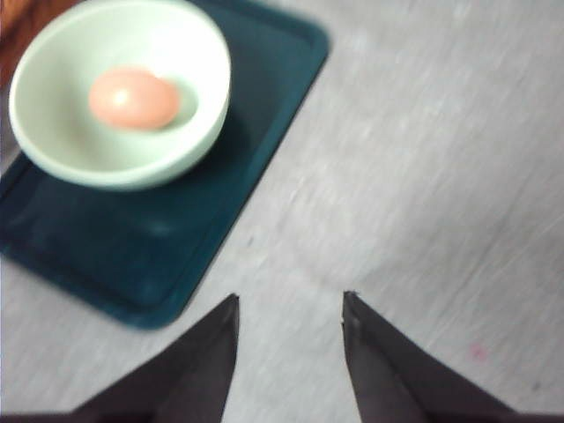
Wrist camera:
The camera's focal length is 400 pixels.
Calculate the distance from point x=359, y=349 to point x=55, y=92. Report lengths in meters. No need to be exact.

It's about 0.25m.

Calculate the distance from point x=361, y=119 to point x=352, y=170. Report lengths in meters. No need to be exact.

It's about 0.04m.

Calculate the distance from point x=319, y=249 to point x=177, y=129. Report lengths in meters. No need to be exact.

It's about 0.13m.

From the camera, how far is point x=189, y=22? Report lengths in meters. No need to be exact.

Depth: 0.26m.

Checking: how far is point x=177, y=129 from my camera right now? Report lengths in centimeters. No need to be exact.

Point x=177, y=129 sits about 29cm away.

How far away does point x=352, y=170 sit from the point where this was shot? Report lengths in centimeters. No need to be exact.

About 29cm from the camera.

